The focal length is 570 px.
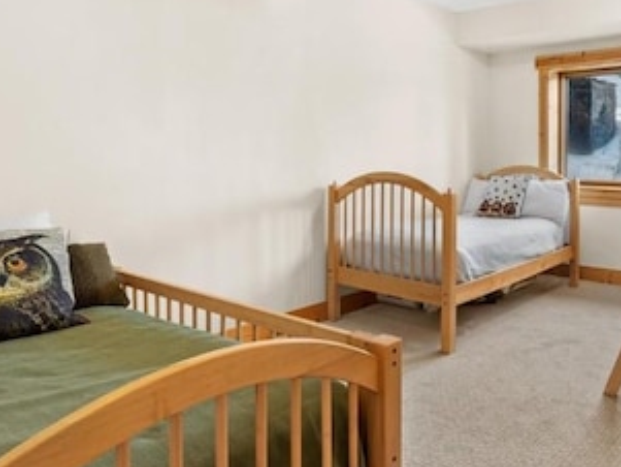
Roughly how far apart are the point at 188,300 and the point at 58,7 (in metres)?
1.39

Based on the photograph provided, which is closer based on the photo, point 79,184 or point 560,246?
point 79,184

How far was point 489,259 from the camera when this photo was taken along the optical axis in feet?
10.8

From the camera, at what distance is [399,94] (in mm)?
4059

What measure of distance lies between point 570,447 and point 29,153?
2378 mm

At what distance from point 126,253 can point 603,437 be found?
7.15 ft

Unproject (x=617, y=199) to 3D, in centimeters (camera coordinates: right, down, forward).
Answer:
(238, -24, 402)

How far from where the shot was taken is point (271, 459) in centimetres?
120

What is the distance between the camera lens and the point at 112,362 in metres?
1.71

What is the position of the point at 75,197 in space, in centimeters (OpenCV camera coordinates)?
(-96, -18, 271)

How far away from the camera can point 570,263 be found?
4094 mm

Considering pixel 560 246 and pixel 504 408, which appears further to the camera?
pixel 560 246

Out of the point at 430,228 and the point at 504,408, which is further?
the point at 430,228

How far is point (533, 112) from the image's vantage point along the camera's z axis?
447cm

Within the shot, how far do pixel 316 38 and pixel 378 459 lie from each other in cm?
277

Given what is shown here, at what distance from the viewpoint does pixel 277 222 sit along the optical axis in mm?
3434

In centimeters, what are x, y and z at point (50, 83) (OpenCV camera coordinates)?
(-104, -64, 258)

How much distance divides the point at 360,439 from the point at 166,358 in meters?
0.62

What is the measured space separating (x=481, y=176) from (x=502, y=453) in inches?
121

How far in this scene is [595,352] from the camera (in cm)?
281

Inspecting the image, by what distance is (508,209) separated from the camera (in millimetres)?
4172

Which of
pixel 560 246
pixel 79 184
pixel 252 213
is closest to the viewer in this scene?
pixel 79 184

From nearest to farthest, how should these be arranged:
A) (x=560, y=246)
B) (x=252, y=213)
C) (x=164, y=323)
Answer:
(x=164, y=323), (x=252, y=213), (x=560, y=246)
